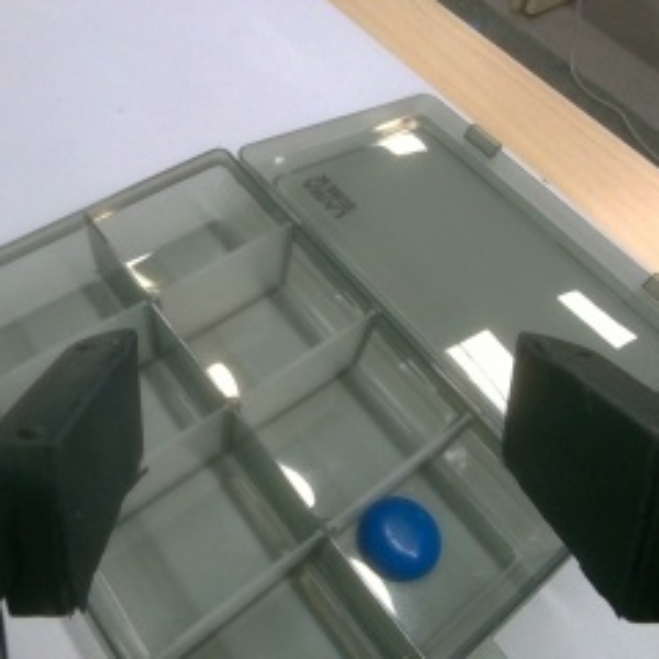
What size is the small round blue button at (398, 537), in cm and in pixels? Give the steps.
Actual size ≈ 2.7 cm
Edges: (398, 497), (398, 580)
Size in pixels = 580 − 497 = 83 px
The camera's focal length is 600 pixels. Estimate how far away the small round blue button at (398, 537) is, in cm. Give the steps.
Depth = focal length × actual size / size in pixels = 600 × 2.7 / 83 = 19.5 cm
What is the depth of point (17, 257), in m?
0.220
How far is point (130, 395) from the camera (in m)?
0.093
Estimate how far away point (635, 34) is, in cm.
169.3
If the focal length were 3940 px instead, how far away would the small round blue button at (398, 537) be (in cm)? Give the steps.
Depth = focal length × actual size / size in pixels = 3940 × 2.7 / 83 = 128.2 cm
